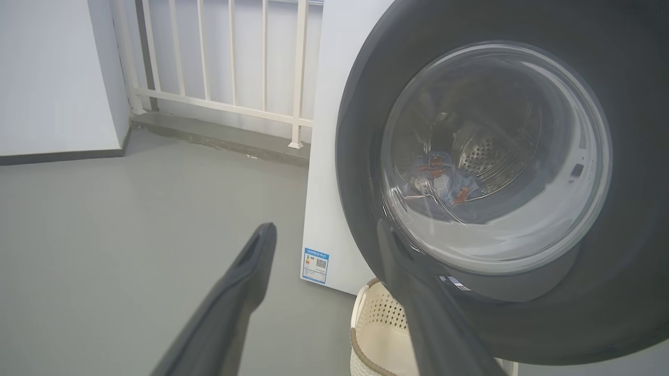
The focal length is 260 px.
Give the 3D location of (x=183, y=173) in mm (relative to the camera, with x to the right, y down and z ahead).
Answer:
(-709, -41, 1192)

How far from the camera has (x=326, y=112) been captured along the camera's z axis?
1.556 ft

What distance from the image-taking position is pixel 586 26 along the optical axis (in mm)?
299

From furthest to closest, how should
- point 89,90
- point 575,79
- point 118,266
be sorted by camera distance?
point 89,90 → point 118,266 → point 575,79

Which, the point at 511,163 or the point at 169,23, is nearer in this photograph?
the point at 511,163

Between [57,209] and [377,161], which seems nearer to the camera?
[377,161]

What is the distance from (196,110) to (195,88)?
154 millimetres

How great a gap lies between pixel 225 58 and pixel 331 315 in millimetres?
1190

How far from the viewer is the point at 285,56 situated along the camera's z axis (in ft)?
3.71

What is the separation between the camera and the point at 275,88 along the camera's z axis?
3.962 feet

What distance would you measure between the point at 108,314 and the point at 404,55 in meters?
0.81

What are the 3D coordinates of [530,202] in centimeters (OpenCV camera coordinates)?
(36.2, 3.8, 46.3)

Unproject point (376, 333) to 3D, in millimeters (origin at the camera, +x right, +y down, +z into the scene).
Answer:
(99, 354, 594)

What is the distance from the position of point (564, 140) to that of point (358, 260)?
0.46 meters

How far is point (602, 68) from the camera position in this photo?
31.8cm

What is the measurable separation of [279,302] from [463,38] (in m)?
0.67

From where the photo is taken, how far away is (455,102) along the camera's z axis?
1.501ft

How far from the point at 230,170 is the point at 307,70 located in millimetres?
597

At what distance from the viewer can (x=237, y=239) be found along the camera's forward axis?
826 millimetres

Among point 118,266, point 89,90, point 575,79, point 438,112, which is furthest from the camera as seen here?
point 89,90

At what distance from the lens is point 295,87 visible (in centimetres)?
114.8

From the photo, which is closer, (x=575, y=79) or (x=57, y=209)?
(x=575, y=79)

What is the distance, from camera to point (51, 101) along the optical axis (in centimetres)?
105.7
